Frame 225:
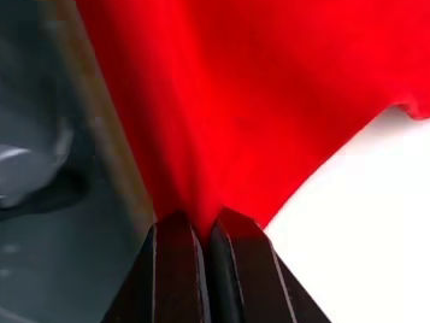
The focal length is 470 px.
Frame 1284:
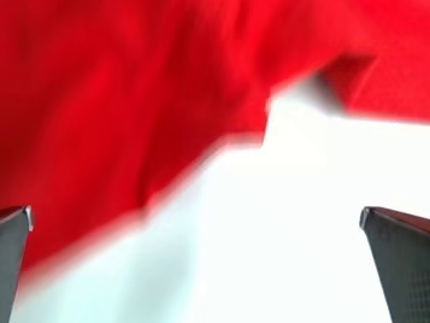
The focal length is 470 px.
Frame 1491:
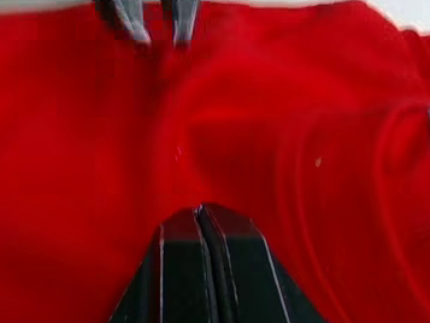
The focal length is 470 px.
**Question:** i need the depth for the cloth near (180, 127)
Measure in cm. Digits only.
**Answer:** 12.0

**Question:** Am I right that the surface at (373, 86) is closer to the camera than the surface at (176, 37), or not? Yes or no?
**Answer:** no

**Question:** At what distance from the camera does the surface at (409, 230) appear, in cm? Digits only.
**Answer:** 9.7

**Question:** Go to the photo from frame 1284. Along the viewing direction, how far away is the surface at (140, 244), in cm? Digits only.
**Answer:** 13.9

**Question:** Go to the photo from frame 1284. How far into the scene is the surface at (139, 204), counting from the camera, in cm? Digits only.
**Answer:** 13.5

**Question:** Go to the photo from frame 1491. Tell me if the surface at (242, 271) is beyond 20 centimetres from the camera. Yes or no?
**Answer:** no

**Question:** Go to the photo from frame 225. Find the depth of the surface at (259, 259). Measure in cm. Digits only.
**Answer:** 7.3

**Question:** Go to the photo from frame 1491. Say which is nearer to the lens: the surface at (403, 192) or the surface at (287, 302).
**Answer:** surface at (287, 302)

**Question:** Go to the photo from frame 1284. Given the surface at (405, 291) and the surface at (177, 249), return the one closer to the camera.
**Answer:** surface at (405, 291)

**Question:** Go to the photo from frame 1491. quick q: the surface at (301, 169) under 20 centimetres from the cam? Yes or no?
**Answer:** yes

